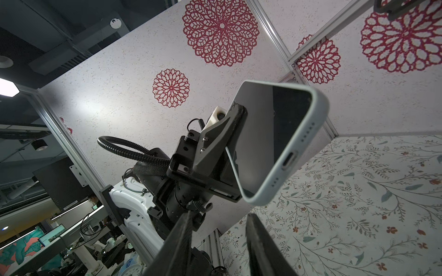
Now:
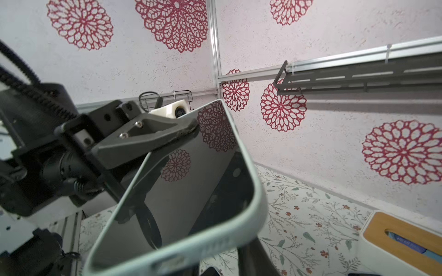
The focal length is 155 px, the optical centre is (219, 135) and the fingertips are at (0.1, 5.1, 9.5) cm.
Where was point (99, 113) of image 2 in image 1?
[180, 148]
